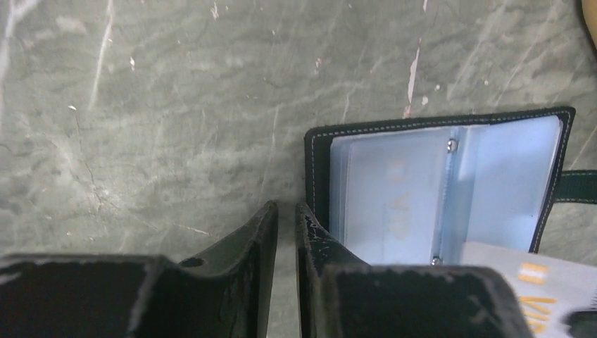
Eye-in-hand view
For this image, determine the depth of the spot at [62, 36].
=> Approx. 11.2 cm.
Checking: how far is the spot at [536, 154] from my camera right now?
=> Approx. 16.7 cm.
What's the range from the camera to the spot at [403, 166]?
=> Approx. 14.8 cm.
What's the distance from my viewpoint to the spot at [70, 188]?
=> Approx. 12.9 cm.
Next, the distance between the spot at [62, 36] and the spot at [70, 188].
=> Approx. 6.1 cm.
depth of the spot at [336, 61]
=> Approx. 13.7 cm.
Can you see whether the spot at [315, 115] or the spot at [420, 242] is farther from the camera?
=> The spot at [420, 242].
